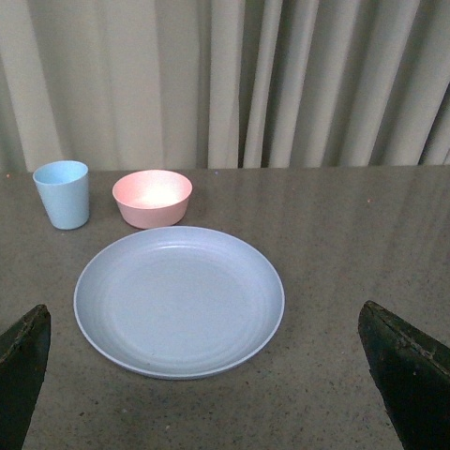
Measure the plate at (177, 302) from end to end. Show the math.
Physical span ~ 21.5 cm
Endpoints: (74, 302), (283, 302)
Span in the image = 283 - 74 = 209 px
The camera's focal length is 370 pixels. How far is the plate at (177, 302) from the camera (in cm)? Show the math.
Distance = focal length * physical span / span in the image = 370 * 21.5 / 209 = 38.1 cm
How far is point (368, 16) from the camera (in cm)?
59.6
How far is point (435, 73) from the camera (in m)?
0.607
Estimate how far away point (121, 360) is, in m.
0.342
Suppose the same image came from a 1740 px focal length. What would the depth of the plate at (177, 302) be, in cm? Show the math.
Distance = focal length * physical span / span in the image = 1740 * 21.5 / 209 = 179.0 cm
